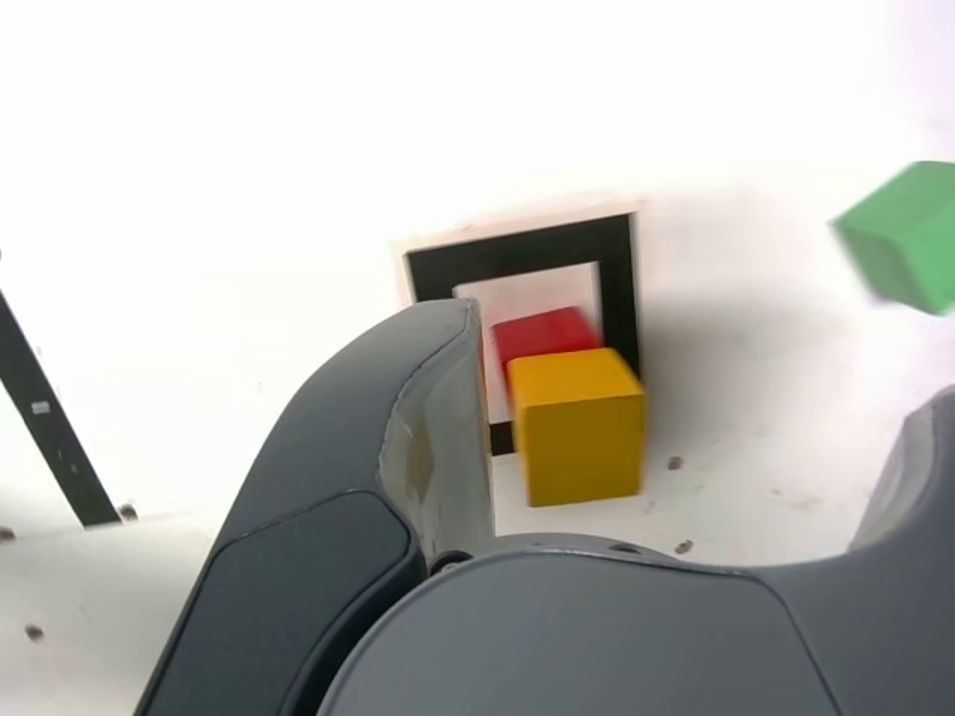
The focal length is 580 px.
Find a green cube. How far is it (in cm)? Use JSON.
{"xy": [905, 236], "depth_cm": 21.4}
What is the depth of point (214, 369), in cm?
26.2
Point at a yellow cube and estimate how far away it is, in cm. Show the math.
Position in the image: (578, 421)
Endpoints: (571, 351), (589, 499)
Apparent size = √((589 − 571)² + (499 − 351)²) = 149 px
Actual size ≈ 5.5 cm
Depth = focal length × actual size / apparent size = 580 × 5.5 / 149 = 21.4 cm
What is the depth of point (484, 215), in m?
0.242
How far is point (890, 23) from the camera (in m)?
0.221
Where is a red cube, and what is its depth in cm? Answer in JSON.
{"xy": [539, 333], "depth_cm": 24.4}
